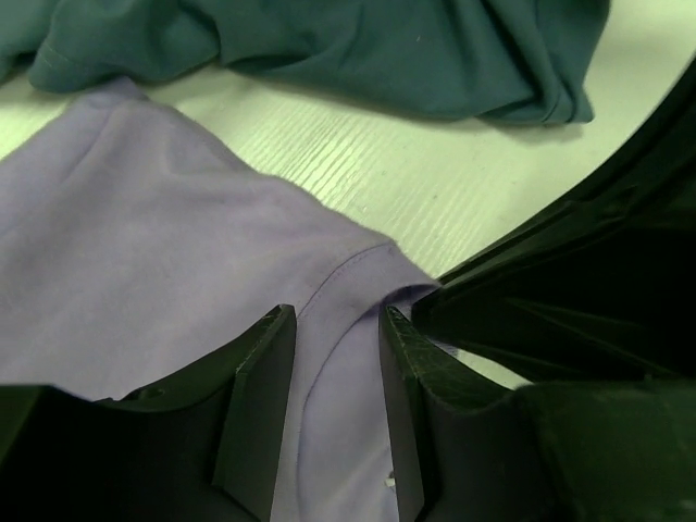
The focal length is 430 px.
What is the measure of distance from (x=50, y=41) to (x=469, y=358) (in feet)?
0.750

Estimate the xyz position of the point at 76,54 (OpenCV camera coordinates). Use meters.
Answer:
(-0.115, -0.089, 0.176)

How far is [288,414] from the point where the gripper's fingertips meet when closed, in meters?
0.042

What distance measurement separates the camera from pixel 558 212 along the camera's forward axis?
0.377 feet

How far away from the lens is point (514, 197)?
0.733 feet

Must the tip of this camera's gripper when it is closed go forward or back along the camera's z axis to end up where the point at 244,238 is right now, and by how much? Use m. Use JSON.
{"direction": "forward", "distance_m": 0.027}

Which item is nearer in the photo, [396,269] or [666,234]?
[666,234]

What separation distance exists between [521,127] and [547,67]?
0.034 metres

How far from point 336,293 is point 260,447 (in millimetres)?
69

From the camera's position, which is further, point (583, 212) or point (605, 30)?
point (605, 30)

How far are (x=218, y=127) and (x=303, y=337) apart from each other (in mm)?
121

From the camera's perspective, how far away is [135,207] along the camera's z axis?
18.1 cm

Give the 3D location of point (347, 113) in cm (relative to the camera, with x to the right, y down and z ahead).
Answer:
(-0.2, -8.0, 22.1)

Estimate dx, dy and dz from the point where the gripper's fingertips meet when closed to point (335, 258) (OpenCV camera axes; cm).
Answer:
(0.0, -1.9, 0.7)

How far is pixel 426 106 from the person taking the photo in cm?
21.5

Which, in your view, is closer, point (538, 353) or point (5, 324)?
point (538, 353)

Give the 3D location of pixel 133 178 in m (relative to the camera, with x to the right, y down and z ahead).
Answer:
(-0.094, -0.038, 0.183)

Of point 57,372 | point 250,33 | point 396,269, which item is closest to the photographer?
point 396,269

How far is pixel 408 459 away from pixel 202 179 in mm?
145

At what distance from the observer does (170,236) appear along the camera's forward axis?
0.179m

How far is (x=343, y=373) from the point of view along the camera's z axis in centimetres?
16.3

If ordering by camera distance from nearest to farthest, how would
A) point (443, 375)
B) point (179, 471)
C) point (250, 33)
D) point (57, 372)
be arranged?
point (179, 471)
point (443, 375)
point (57, 372)
point (250, 33)

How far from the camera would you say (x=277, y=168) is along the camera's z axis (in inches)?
8.39

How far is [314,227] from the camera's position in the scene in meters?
0.172

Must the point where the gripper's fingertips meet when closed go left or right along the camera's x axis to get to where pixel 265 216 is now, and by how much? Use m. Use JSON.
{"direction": "left", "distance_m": 0.029}

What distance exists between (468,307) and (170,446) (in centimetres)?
9.9

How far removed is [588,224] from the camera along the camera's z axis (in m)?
0.098
